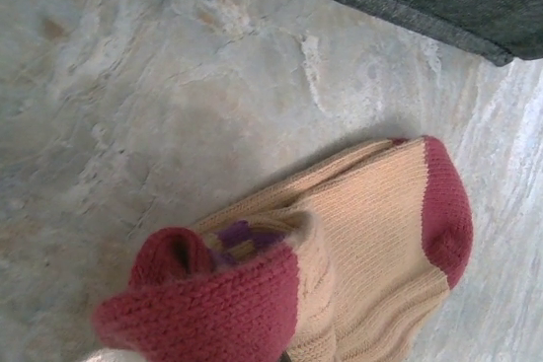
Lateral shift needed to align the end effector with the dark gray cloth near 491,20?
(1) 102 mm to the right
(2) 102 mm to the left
1
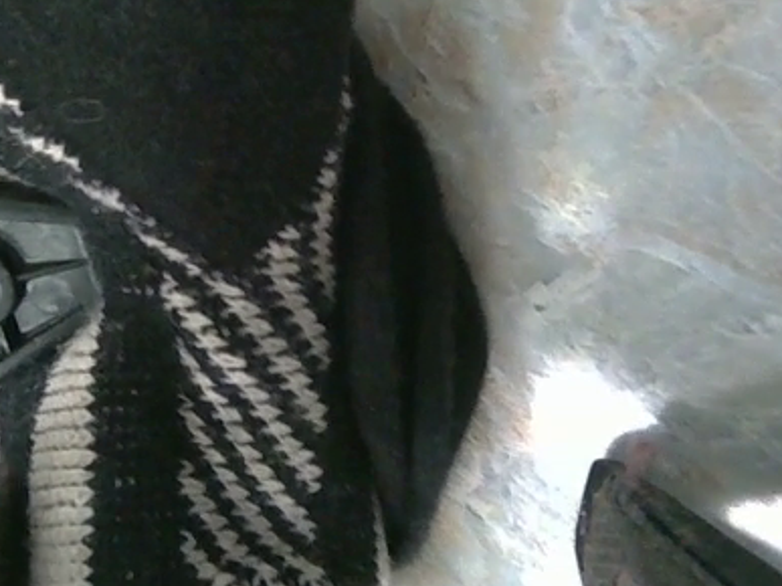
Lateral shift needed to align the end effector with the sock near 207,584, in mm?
11 mm to the left
